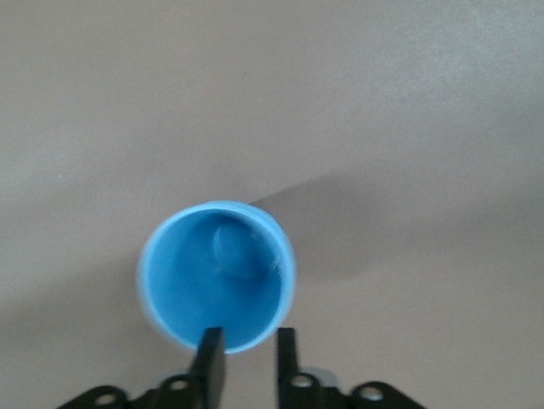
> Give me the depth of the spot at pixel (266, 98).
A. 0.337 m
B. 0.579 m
A
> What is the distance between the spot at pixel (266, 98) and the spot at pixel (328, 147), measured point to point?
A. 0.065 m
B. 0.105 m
A
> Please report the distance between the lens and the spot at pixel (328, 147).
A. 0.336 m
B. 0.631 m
A
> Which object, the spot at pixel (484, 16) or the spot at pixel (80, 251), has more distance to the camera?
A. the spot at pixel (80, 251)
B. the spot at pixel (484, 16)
A
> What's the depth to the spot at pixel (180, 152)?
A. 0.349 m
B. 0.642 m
A
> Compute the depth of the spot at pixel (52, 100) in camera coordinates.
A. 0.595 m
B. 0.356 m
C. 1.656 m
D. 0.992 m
B
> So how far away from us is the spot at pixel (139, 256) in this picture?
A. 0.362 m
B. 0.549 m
A
